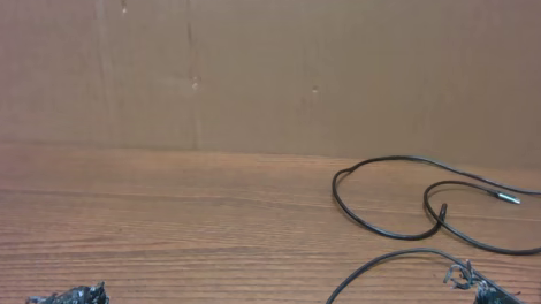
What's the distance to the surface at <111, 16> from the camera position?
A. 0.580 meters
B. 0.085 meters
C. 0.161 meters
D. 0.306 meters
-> A.
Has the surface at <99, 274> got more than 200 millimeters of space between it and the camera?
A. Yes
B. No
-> A.
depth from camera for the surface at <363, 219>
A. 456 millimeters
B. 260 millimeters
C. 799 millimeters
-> A.
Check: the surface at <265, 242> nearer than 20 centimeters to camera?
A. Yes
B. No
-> B.
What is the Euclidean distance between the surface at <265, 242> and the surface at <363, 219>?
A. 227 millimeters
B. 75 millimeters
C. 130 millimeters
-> C.
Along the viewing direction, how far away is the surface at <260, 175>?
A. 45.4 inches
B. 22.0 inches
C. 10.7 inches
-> B.
